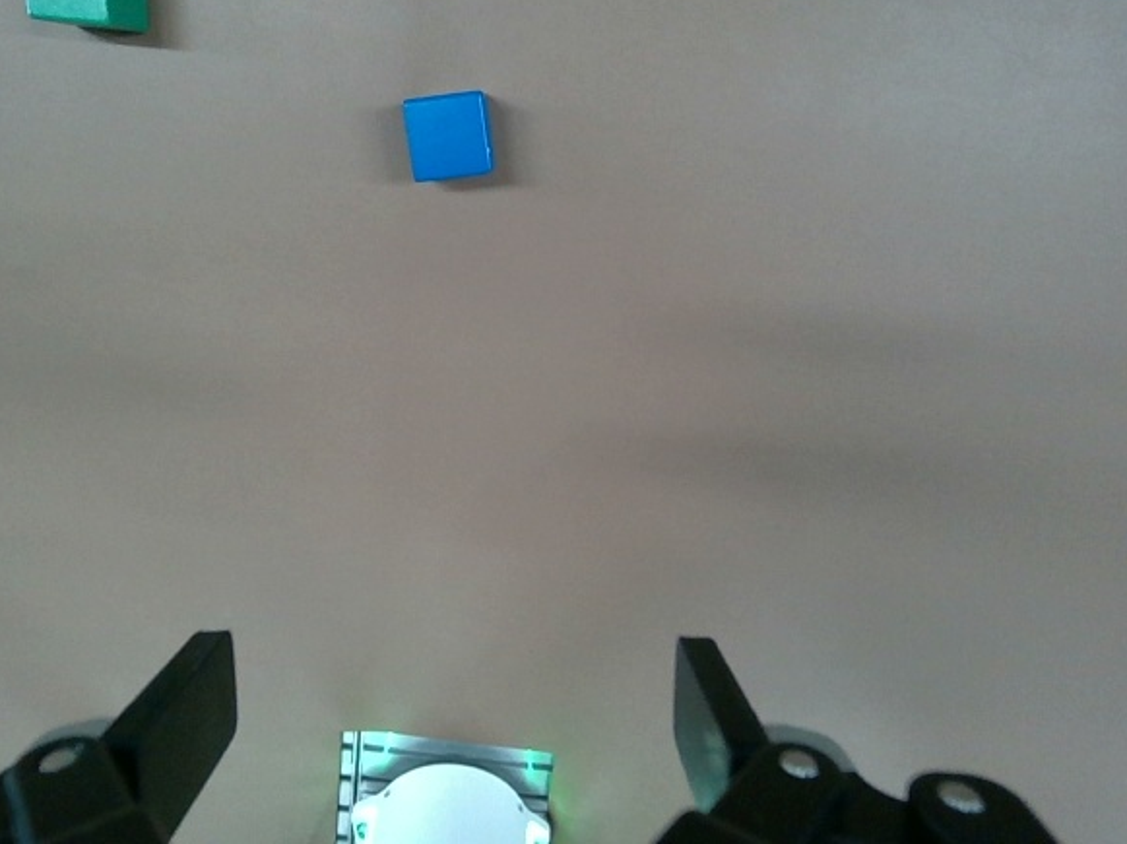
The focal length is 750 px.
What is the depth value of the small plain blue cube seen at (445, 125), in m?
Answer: Approx. 0.460 m.
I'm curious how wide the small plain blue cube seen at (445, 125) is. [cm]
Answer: Approx. 5.1 cm.
